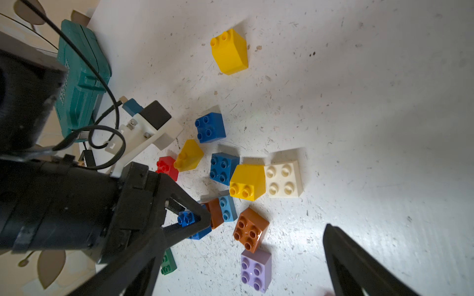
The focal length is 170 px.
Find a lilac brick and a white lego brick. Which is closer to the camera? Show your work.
Lilac brick: pixel (255, 266), depth ~ 18.5 cm
White lego brick: pixel (282, 174), depth ~ 16.4 cm
Compare the depths: 16.4 < 18.5
Answer: white lego brick
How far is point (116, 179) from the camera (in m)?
0.166
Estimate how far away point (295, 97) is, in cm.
17.7
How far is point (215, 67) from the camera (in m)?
0.232
